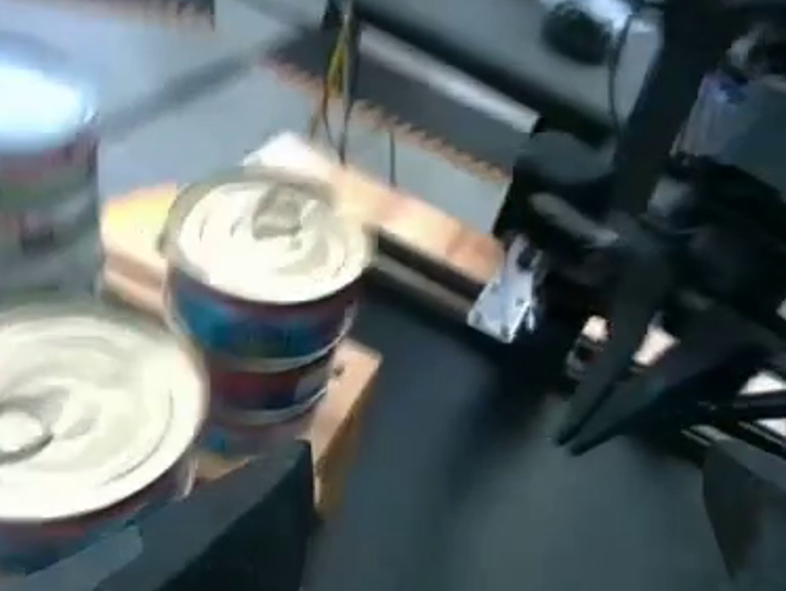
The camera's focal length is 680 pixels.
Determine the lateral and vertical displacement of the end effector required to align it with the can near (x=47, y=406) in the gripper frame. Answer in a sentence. It's 5.4 inches left and 1.3 inches down in the gripper's frame.
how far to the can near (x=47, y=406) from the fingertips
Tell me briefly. Looks like 6.6 inches.
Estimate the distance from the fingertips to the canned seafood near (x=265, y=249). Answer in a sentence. The canned seafood near (x=265, y=249) is 8.1 inches away.
